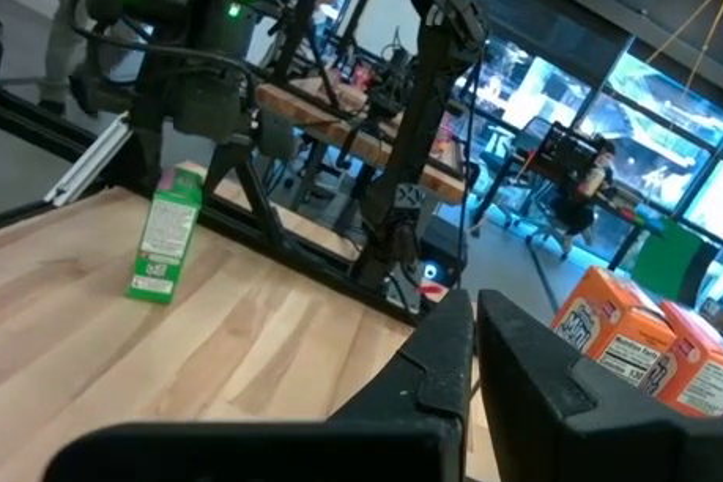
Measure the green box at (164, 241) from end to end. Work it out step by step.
True size: about 13.7 cm
Edge pixels: (147, 300), (186, 170)
Size in pixels = sqrt((186 - 147)^2 + (300 - 170)^2) = 136 px
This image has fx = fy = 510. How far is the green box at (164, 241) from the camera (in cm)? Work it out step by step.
Depth = focal length * true size / size in pixels = 510 * 13.7 / 136 = 51.4 cm
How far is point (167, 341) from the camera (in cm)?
48.7
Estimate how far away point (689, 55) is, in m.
4.427
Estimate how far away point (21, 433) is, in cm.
34.6
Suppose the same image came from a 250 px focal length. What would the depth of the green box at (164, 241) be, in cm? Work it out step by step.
Depth = focal length * true size / size in pixels = 250 * 13.7 / 136 = 25.2 cm
